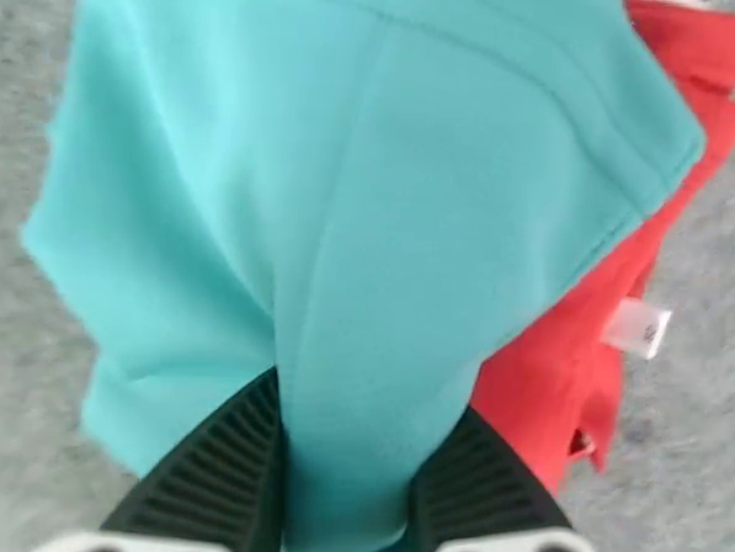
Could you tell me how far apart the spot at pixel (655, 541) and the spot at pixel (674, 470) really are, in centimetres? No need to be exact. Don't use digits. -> Four centimetres
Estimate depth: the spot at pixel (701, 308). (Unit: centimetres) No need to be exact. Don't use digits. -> Twenty-two centimetres
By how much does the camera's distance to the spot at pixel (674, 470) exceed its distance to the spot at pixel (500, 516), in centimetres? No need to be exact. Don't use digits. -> Sixteen centimetres
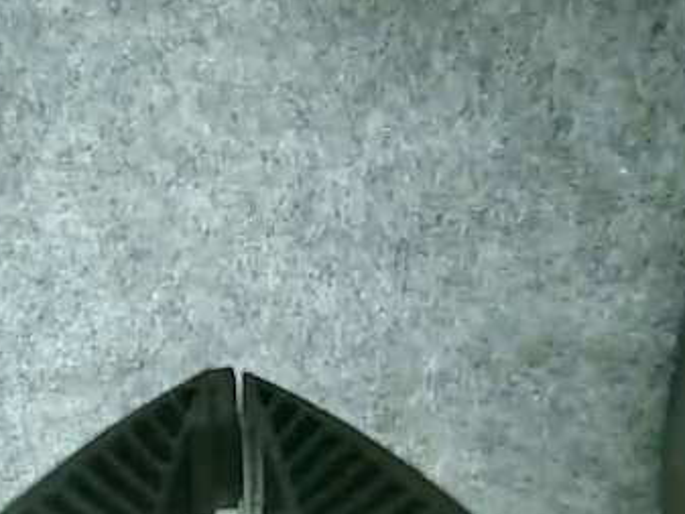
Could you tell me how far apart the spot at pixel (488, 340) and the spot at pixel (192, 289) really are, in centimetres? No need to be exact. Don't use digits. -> Seven centimetres
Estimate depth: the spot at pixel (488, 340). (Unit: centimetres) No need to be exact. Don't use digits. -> Twenty-one centimetres
